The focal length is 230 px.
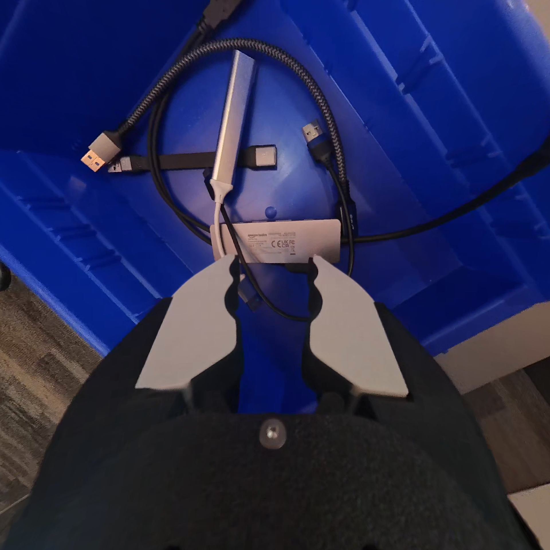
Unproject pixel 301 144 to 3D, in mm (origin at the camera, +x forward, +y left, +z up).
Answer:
(173, -20, 98)

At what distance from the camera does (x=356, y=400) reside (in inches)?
2.49

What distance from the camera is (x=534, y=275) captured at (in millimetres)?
127

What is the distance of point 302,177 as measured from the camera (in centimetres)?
18.0

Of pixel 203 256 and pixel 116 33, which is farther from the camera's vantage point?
pixel 203 256

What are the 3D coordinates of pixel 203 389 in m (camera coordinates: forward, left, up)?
(0.064, 0.020, -0.032)

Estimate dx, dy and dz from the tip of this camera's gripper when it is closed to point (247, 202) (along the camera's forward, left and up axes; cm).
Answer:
(4.7, 2.2, 5.0)

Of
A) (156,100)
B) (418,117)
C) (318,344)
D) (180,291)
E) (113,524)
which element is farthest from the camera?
(156,100)

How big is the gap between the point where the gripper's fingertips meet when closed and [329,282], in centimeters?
4.9

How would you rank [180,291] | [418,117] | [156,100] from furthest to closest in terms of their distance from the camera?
[156,100] > [418,117] > [180,291]

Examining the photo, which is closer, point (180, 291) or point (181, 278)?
point (180, 291)

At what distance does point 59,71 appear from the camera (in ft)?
0.436

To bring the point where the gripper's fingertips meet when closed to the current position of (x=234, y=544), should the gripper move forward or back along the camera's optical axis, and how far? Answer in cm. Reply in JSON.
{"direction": "back", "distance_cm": 10.7}

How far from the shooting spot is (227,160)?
0.166 m

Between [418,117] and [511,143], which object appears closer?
[511,143]

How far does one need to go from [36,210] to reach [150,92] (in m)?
0.110

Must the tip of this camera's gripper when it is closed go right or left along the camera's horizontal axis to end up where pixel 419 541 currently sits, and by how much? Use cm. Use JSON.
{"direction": "right", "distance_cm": 2.4}

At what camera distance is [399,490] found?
0.138 feet

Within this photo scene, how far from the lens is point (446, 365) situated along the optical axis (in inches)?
8.35

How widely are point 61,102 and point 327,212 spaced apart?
19.1cm

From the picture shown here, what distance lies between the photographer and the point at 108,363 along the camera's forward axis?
67mm

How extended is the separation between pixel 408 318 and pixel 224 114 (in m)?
0.202

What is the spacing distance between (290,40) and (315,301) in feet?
0.588

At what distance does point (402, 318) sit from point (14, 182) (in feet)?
0.908

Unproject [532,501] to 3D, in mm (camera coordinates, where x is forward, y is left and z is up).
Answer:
(1183, -1322, -1162)

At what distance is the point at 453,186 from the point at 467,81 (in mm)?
57

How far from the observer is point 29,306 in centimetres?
123.3
